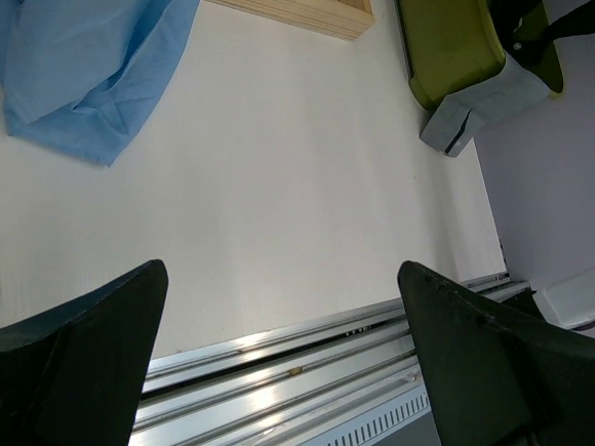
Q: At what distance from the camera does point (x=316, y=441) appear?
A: approx. 17.6 inches
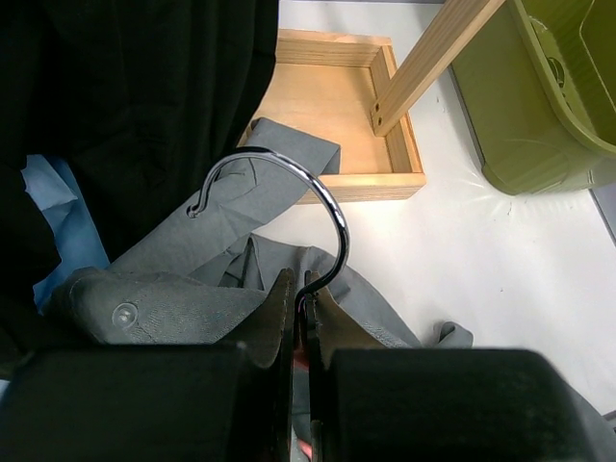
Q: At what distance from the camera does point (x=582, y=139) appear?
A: approx. 16.4 inches
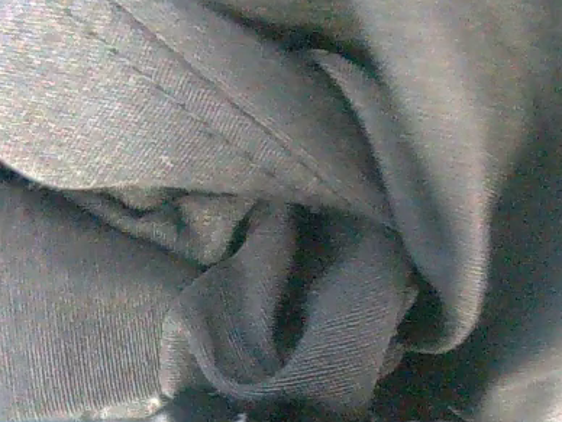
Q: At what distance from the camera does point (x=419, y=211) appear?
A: approx. 3.7 inches
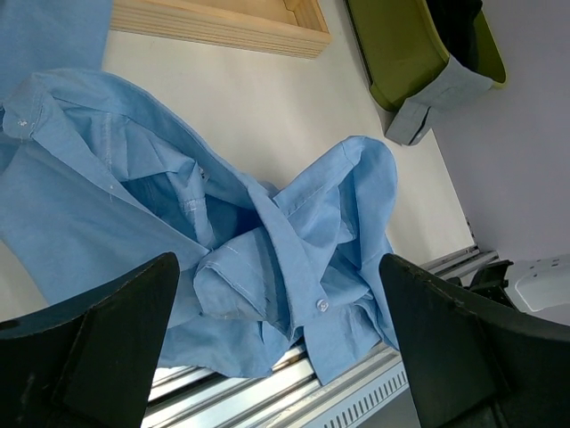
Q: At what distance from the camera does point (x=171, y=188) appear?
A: approx. 11.6 inches
